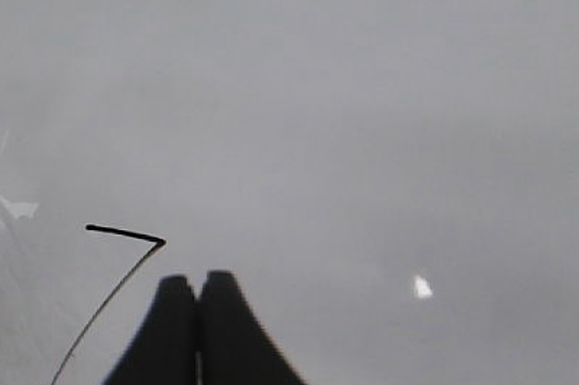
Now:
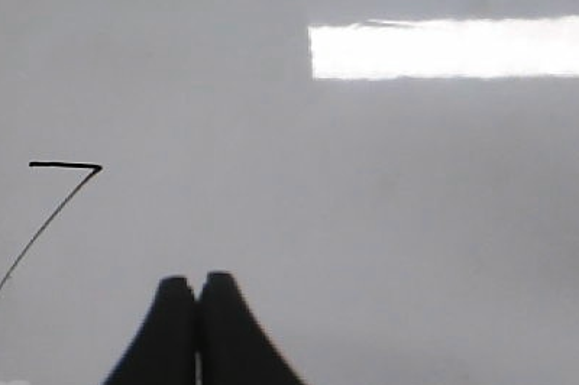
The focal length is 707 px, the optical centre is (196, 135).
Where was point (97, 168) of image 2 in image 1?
[160, 242]
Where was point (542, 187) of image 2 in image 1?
out of view
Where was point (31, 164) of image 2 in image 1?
[88, 227]
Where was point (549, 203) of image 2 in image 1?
out of view
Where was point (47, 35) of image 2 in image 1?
[97, 70]
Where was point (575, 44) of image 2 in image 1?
out of view
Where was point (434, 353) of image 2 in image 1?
out of view
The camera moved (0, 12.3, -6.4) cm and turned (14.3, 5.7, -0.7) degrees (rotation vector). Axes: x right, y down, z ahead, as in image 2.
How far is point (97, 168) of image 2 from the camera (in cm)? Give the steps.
Match in image 1: (160, 242)
Lens distortion: small
Corrected for the turn = (160, 242) rotated by (-14.3, -5.7, 0.7) degrees = (81, 435)
Shift in y = 435 - 168 = 267 px
Pixels from centre = 435 - 135 = 300 px
Depth = (focal length * move down - pixels from centre * move ahead) / shift = (707 * 12.3 - 300 * (-6.4)) / 267 = (8696.1 - (-1920)) / 267 = 10616.1 / 267 = 39.8 cm
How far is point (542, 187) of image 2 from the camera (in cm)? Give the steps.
Match in image 1: out of view, so can't triangulate
Depth by eye: about 31.8 cm
